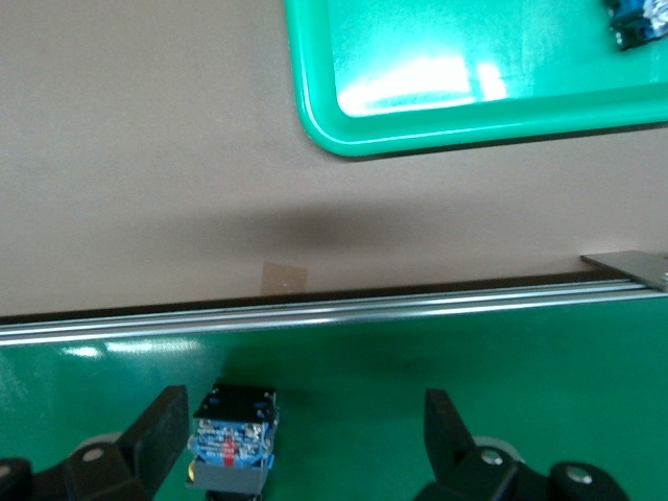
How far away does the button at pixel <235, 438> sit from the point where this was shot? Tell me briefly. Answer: Roughly 17.2 centimeters.
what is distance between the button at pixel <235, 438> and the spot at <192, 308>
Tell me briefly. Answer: Approximately 12.2 centimeters.
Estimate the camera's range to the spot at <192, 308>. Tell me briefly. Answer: About 27.3 centimeters from the camera.
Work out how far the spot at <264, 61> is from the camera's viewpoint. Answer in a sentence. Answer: It's about 23.4 centimeters away.
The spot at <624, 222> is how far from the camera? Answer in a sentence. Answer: Its depth is about 24.3 centimeters.
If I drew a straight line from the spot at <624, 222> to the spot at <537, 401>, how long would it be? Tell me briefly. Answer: Just about 12.8 centimeters.
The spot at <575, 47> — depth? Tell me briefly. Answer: Roughly 22.2 centimeters from the viewpoint.
